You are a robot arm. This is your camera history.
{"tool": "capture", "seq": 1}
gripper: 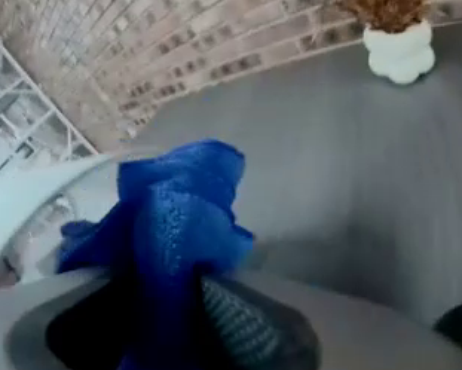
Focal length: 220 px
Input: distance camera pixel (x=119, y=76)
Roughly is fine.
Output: 99 cm.
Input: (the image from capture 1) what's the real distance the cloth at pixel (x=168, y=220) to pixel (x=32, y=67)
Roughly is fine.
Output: 225 cm.
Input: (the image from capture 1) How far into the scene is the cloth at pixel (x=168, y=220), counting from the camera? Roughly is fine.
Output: 10 cm.
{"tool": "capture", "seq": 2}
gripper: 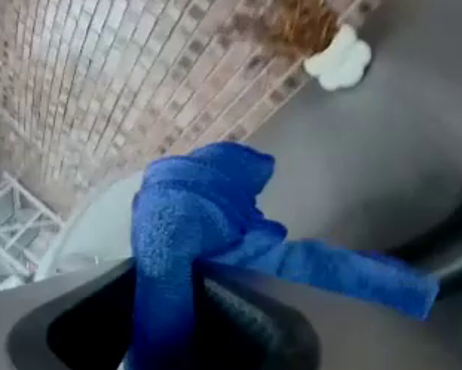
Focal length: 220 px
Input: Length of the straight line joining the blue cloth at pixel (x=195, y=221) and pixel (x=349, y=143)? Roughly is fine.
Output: 29 cm.
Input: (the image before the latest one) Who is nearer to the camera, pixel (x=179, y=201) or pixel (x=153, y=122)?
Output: Pixel (x=179, y=201).
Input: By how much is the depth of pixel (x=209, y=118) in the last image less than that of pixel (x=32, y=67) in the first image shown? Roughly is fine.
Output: 43 cm.
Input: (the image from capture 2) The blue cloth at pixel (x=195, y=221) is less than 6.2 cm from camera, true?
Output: No.
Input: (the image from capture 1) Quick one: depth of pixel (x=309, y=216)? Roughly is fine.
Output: 26 cm.
